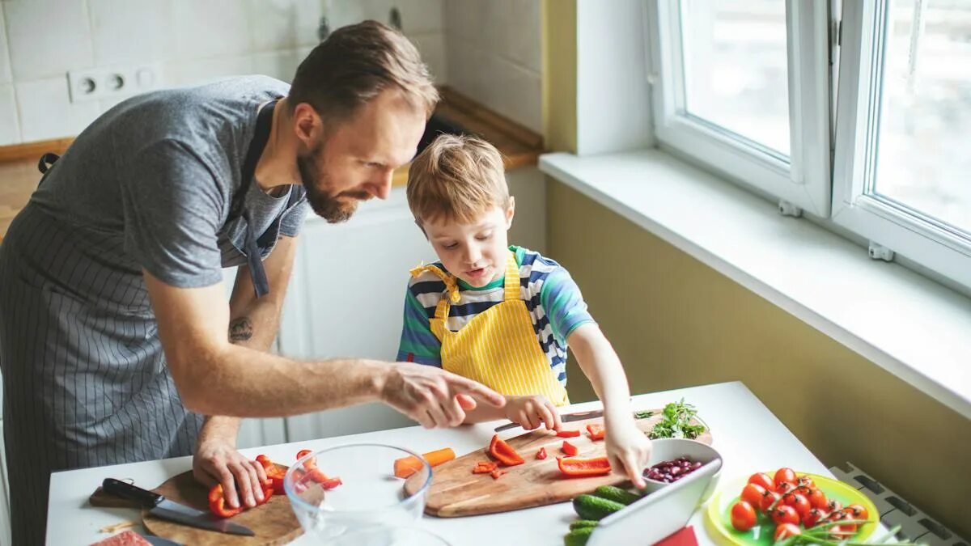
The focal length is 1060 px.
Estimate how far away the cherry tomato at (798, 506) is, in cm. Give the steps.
Edge pixels: (788, 494), (809, 513)
Actual span ~ 3.7 cm
Apparent span = sqrt((809 - 788)**2 + (513 - 494)**2) = 28 px
Distance from the camera = focal length * actual span / apparent span = 1060 * 3.7 / 28 = 140.1 cm
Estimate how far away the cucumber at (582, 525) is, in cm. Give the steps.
Edge pixels: (569, 525), (599, 523)
Actual span ~ 3.7 cm
Apparent span = sqrt((599 - 569)**2 + (525 - 523)**2) = 30 px
Distance from the camera = focal length * actual span / apparent span = 1060 * 3.7 / 30 = 130.7 cm
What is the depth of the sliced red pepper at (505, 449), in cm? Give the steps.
Edge pixels: (492, 436), (523, 463)
Actual span ~ 6.0 cm
Apparent span = sqrt((523 - 492)**2 + (463 - 436)**2) = 41 px
Distance from the camera = focal length * actual span / apparent span = 1060 * 6.0 / 41 = 155.1 cm
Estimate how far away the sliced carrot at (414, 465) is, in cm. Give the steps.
Edge pixels: (393, 470), (455, 456)
Actual span ~ 8.4 cm
Apparent span = sqrt((455 - 393)**2 + (470 - 456)**2) = 64 px
Distance from the camera = focal length * actual span / apparent span = 1060 * 8.4 / 64 = 139.1 cm
